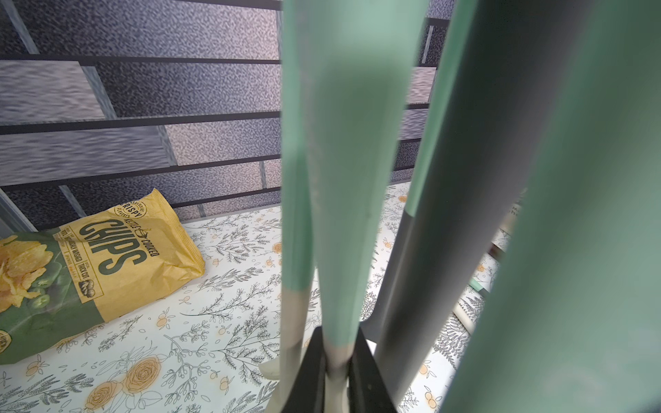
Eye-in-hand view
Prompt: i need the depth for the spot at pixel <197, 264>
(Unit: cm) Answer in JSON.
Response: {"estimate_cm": 39.9}

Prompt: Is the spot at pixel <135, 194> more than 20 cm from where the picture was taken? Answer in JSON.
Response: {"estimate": true}

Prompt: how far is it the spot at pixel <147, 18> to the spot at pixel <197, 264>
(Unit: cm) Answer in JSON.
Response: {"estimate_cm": 36.9}

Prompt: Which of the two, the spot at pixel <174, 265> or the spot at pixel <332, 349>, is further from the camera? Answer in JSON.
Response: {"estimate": "spot at pixel <174, 265>"}

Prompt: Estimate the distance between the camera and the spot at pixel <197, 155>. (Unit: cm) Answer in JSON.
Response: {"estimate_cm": 48.5}

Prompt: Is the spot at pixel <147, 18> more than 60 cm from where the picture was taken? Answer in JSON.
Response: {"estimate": false}

